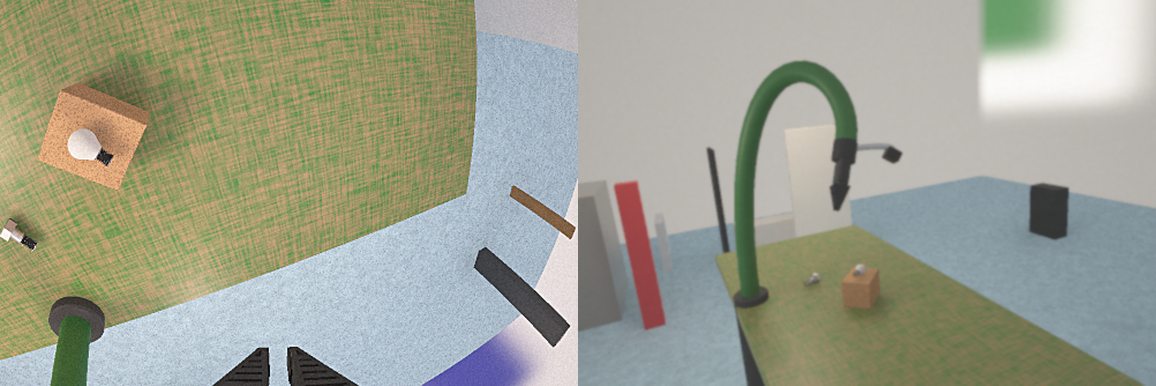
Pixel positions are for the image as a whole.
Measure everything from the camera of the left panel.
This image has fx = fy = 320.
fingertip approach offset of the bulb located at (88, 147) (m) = 0.12
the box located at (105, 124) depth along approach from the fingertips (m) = 0.14
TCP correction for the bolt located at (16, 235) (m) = 0.31 left and 0.00 up
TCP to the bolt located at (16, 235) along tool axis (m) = 0.18
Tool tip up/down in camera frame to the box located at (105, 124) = up
